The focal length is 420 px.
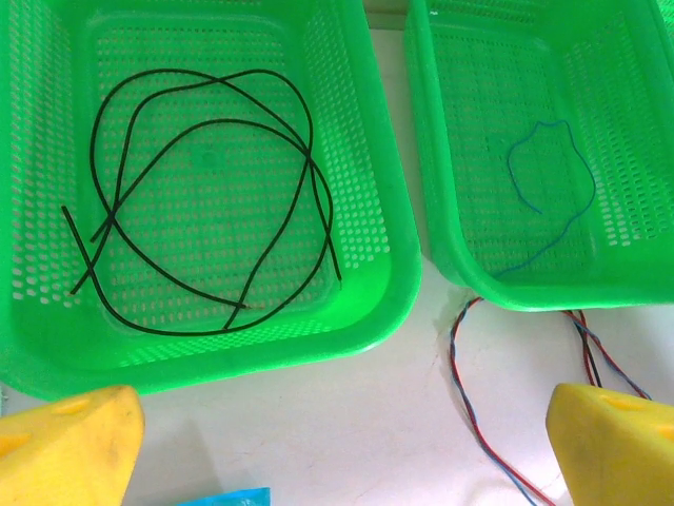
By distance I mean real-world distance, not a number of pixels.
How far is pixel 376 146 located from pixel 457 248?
96 millimetres

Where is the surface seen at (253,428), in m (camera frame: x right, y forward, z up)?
(-0.066, 0.322, -0.137)

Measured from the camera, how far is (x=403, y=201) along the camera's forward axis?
0.963 feet

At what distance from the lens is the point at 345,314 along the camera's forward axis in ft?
1.019

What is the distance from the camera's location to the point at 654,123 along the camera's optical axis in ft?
1.320

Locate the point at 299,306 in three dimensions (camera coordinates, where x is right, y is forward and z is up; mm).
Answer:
(-32, 350, -45)

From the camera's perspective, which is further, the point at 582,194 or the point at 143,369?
the point at 582,194

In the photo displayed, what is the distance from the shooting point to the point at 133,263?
328mm

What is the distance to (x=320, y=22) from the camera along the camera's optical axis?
36.8 centimetres

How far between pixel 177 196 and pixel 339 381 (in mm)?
207

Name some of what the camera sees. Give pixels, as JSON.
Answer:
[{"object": "single blue cable", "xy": [592, 179]}]

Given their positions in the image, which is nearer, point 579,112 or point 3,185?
point 3,185

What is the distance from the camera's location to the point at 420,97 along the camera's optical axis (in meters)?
0.343

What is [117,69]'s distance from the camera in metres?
0.365

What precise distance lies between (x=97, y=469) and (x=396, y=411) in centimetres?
30.3

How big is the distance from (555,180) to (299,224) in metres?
0.290

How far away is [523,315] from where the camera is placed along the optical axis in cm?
40.4

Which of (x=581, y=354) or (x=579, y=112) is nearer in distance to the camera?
(x=581, y=354)
